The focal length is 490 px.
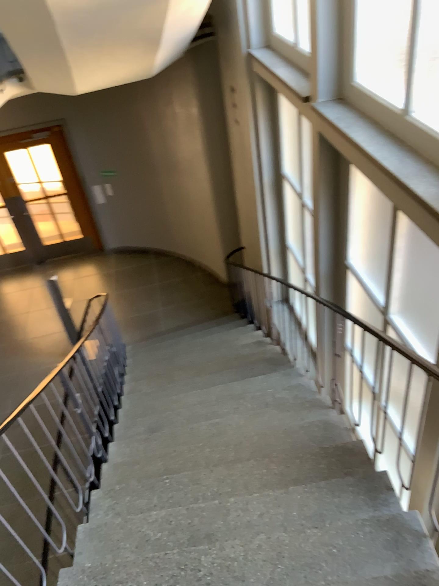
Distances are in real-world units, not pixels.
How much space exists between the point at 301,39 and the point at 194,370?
9.99 feet

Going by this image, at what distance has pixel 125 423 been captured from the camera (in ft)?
12.6

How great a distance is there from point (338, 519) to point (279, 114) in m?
3.21

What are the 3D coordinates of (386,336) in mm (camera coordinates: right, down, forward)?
(1033, 306, 3002)

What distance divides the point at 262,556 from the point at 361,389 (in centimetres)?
185

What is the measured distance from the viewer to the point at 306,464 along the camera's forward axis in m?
2.77

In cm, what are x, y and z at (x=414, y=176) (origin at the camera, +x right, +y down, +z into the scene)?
(86, -48, 214)

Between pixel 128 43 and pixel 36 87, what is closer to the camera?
pixel 128 43

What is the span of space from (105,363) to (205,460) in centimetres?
163

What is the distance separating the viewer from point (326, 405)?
3523 millimetres

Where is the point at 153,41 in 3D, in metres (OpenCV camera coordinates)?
(-0.52, -1.95, 3.88)

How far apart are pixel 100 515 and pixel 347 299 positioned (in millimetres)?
2196

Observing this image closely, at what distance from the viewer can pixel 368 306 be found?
3260mm

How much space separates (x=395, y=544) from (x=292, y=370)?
90.9 inches

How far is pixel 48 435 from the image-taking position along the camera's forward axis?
2.45 m

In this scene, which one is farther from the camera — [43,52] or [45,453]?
[43,52]

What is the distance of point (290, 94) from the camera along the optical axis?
10.9 ft

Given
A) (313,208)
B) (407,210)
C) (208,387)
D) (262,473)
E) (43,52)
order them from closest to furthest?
(407,210) < (262,473) < (313,208) < (43,52) < (208,387)

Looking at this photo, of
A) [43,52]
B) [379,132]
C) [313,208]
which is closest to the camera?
[379,132]

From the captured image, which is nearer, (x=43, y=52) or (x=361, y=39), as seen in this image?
(x=361, y=39)

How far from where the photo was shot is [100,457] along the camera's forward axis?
324 cm

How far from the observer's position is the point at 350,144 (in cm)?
250

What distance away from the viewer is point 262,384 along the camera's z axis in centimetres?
416
